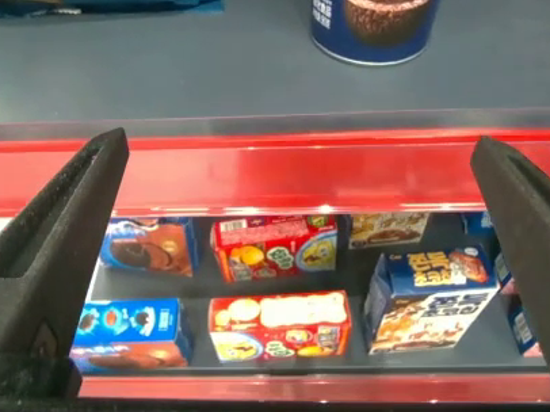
1. the red shelf lip at (359, 170) or the red box at (293, 324) nearer to camera
red shelf lip
2. The red box at (293, 324), length end to end (metres)? Digits only.
0.147
